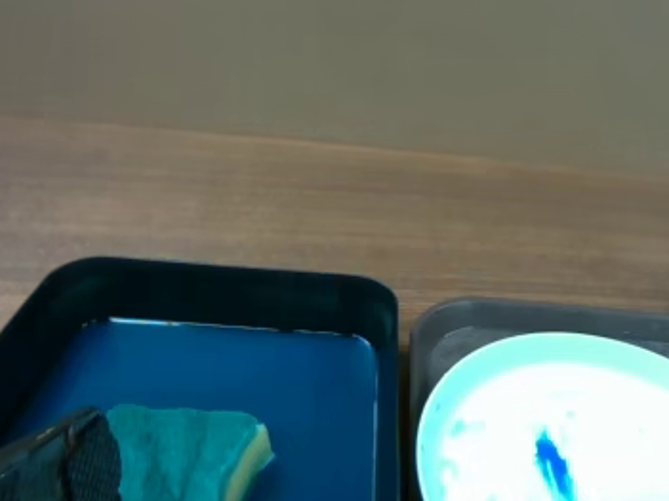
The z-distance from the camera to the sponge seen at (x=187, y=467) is 0.258 m.
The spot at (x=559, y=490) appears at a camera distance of 0.280 m.
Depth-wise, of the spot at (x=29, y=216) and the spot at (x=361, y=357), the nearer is the spot at (x=361, y=357).
